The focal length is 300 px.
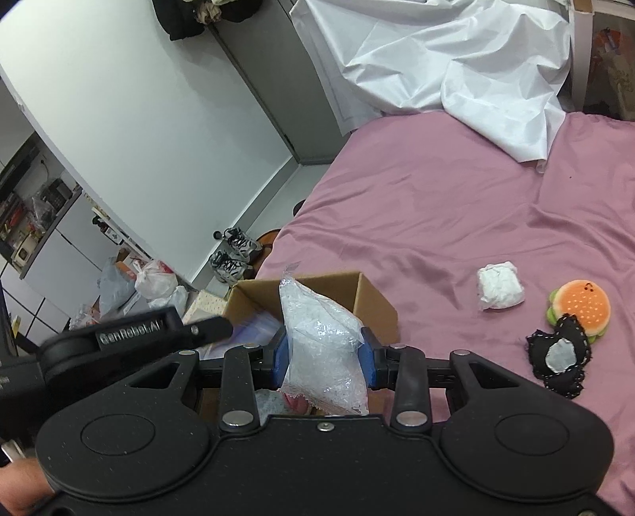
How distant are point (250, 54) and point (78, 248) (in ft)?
5.96

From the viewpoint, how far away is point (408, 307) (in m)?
0.29

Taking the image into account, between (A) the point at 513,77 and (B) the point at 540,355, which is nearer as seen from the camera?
(B) the point at 540,355

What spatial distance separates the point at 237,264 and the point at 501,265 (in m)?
1.06

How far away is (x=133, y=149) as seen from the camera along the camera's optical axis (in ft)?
3.18

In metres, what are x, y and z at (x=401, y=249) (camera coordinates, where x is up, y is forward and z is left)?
(0.014, 0.328, -0.086)

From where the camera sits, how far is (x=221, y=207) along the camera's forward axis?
1.35m

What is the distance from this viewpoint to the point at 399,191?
40.8cm

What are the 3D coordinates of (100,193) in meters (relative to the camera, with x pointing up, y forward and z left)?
(0.270, 0.903, 0.888)

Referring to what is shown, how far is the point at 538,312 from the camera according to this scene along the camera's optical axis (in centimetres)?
21.5

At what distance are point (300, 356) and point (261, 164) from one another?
149.3cm

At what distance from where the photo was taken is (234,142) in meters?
1.33

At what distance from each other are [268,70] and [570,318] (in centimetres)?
145.8

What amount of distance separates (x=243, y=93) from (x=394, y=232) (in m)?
1.34

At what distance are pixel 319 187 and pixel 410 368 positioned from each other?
46.0cm

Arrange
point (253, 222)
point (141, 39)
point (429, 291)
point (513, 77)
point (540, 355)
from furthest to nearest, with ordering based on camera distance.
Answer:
1. point (253, 222)
2. point (141, 39)
3. point (513, 77)
4. point (429, 291)
5. point (540, 355)

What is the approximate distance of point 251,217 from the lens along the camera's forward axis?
4.823ft

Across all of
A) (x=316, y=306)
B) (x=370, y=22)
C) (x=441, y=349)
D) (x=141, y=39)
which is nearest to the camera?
(x=316, y=306)

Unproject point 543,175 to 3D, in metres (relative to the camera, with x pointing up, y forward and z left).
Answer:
(0.109, 0.287, -0.274)

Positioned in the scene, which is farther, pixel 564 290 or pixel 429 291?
pixel 429 291

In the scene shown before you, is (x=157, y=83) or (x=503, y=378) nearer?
(x=503, y=378)

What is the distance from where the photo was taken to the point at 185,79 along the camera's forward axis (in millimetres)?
1050

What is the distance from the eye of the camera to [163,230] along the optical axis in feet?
3.78
